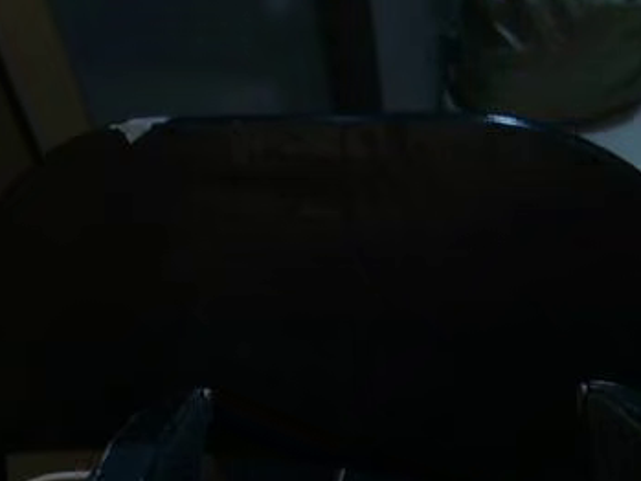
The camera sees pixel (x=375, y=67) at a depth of 123 centimeters.
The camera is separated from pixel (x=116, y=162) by 35 centimeters.
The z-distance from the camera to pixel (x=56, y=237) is 37 centimeters.
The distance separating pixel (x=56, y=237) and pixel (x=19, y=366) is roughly 8 centimeters.
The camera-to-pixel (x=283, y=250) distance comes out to 33 centimeters.
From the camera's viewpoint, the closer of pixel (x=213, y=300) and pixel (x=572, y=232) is pixel (x=572, y=232).
